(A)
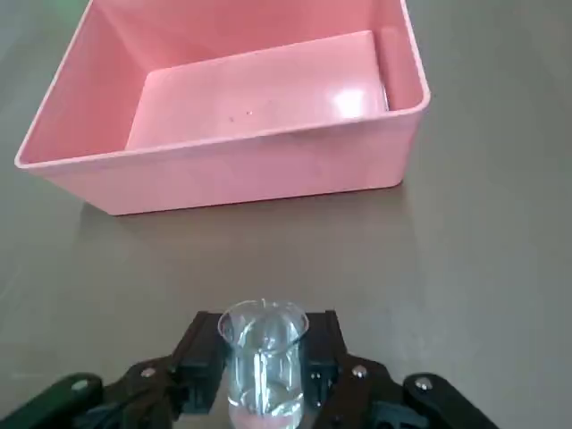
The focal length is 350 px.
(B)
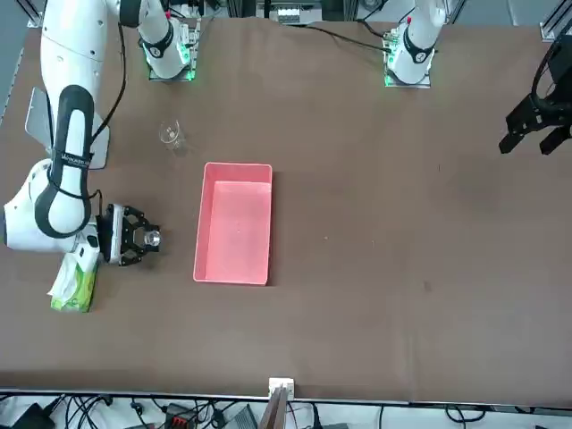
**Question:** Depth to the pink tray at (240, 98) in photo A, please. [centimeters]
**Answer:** I'd estimate 40.4 cm.

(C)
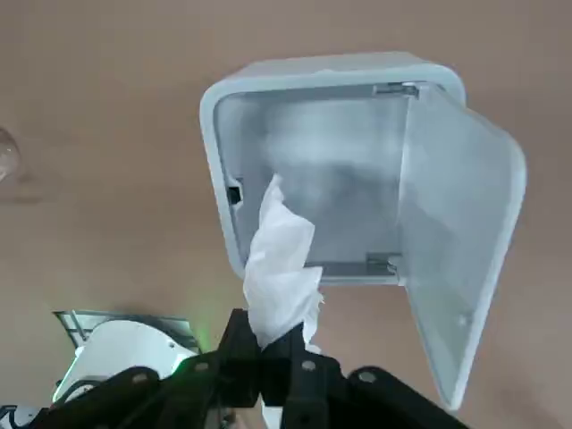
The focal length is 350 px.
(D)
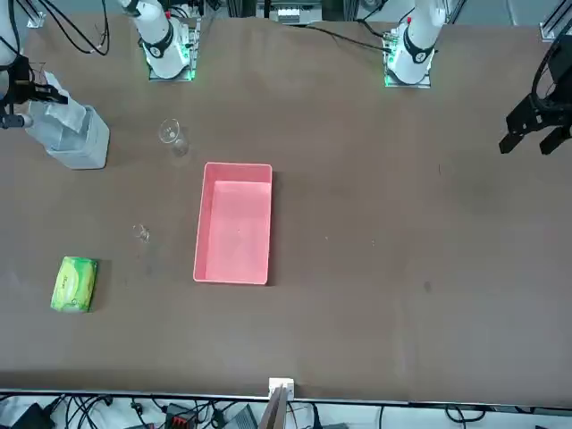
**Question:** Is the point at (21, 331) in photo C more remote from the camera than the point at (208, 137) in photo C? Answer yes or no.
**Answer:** yes

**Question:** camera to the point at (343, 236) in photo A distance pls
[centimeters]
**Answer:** Looks like 29.9 cm.

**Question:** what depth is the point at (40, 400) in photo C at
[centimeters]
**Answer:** 63.6 cm or so.

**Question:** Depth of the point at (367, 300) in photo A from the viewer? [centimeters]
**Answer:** Roughly 27.0 cm.

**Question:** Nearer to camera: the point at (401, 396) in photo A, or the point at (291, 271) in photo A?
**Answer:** It looks like the point at (401, 396) in photo A is nearer.

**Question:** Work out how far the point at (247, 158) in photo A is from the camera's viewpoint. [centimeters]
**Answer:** Somewhere near 26.1 cm.

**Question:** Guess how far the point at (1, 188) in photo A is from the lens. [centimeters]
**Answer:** Approximately 42.1 cm.

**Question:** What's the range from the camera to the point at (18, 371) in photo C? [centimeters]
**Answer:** Close to 58.7 cm.

